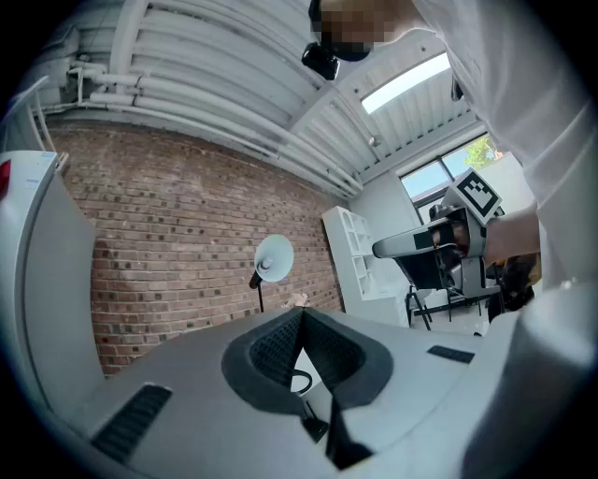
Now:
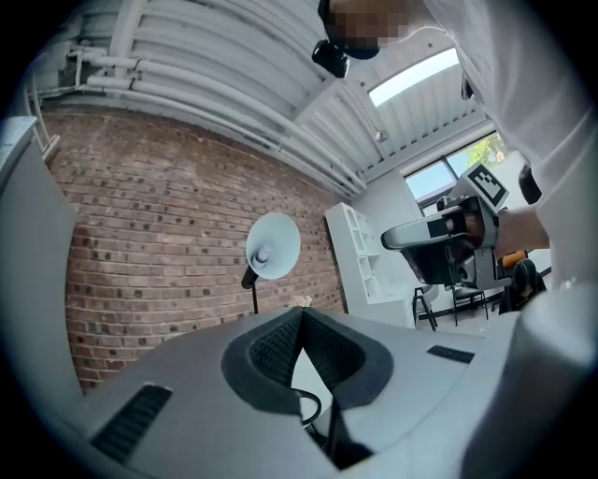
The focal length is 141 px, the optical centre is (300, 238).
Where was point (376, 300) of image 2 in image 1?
[370, 297]
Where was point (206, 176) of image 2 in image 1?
[211, 188]
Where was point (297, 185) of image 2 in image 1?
[295, 190]
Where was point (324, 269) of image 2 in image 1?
[322, 269]
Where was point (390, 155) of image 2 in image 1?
[385, 157]
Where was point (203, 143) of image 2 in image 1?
[206, 155]
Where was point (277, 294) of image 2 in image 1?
[278, 292]
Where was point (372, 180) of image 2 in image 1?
[368, 181]
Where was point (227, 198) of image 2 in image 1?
[231, 208]
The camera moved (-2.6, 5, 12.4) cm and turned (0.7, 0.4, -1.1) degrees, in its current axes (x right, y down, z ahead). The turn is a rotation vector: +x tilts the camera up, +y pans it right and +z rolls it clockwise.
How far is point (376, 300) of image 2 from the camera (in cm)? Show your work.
Same point in image 1: (370, 297)
Lens distortion: too large to triangulate
Estimated depth ≈ 126.7 cm
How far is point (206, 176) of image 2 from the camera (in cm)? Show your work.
Same point in image 1: (211, 188)
Lens distortion: too large to triangulate
Estimated depth ≈ 89.1 cm
